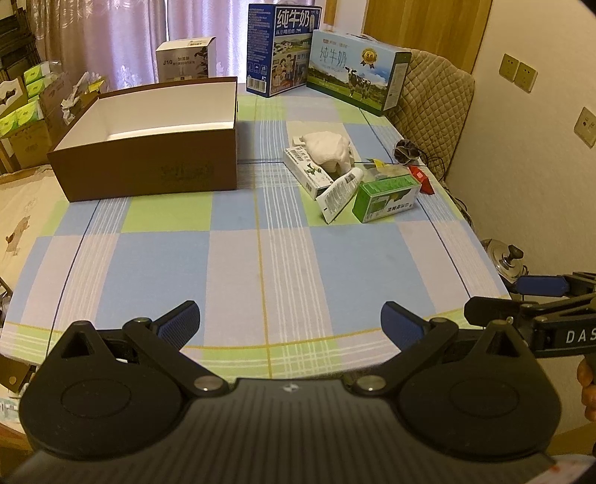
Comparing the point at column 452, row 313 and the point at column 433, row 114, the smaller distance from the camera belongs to the point at column 452, row 313.
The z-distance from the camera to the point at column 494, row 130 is 774 mm.
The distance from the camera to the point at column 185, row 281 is 334 mm.
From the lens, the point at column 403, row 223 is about 442 mm away.
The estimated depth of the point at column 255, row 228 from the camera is 406 mm.
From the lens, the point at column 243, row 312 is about 316 mm away.
